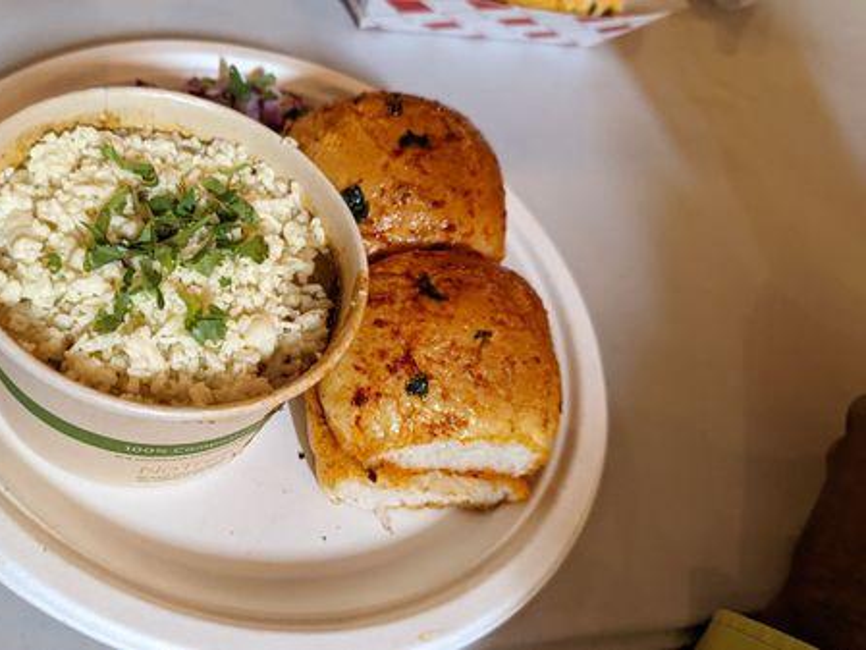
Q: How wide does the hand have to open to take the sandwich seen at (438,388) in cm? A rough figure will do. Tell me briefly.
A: Looks like 6 centimeters.
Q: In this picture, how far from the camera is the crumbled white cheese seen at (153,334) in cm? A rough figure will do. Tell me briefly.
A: It's 36 centimeters away.
